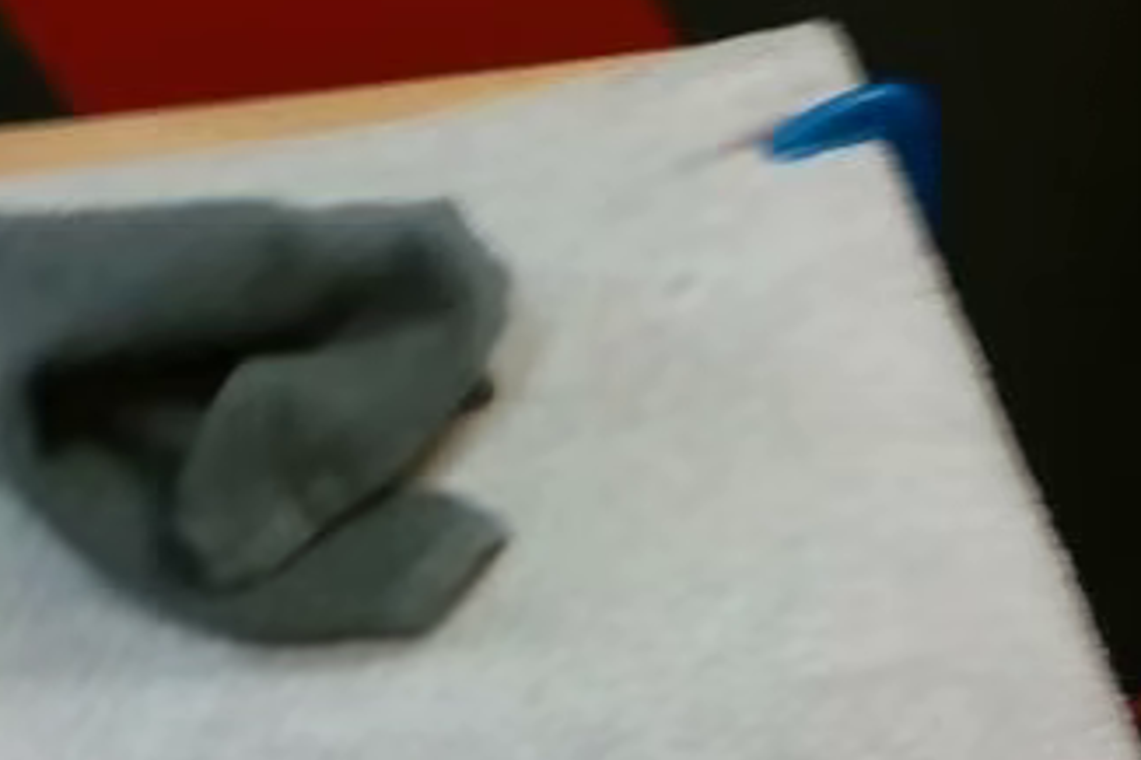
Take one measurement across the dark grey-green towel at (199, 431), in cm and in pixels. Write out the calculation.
Real size ≈ 11.2 cm
Edges: (199, 204), (199, 625)
Size in pixels = 625 − 204 = 421 px
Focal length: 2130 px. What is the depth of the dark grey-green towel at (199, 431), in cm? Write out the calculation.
Depth = focal length × real size ÷ size in pixels = 2130 × 11.2 ÷ 421 = 56.7 cm
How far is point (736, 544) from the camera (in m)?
0.54
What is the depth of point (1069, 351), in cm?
112.4
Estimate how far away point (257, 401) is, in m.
0.54
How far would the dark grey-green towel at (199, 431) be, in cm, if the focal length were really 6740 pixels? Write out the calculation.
Depth = focal length × real size ÷ size in pixels = 6740 × 11.2 ÷ 421 = 179.3 cm
